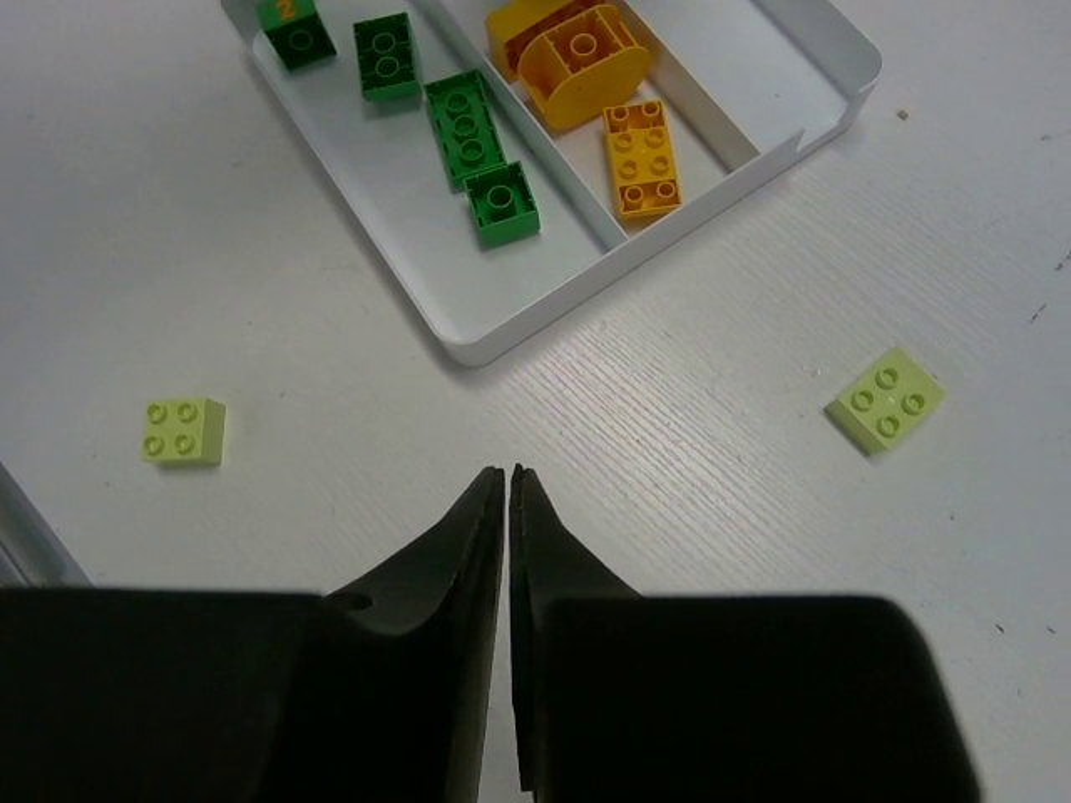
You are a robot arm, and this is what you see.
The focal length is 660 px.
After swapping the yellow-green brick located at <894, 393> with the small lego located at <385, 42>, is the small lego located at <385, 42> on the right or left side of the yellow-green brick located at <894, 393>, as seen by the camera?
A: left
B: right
B
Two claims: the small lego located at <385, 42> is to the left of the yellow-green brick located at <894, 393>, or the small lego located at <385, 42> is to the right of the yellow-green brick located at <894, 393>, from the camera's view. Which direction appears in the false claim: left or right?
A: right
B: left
A
